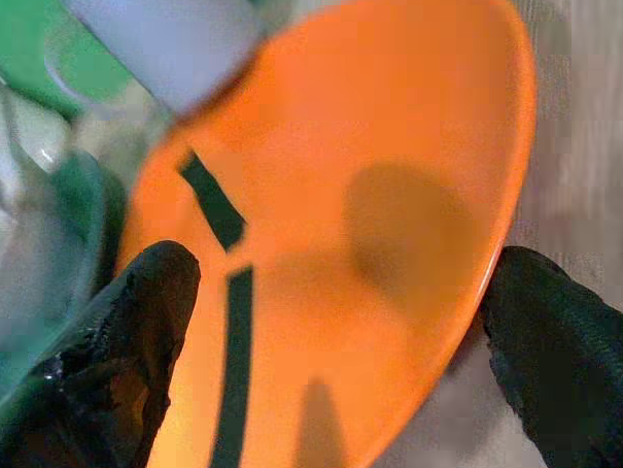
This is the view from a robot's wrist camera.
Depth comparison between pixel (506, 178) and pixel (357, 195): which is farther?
pixel (357, 195)
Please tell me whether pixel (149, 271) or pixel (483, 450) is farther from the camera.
pixel (483, 450)
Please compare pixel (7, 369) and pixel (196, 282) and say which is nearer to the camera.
pixel (196, 282)
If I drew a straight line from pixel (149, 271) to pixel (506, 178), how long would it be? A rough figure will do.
0.08 meters
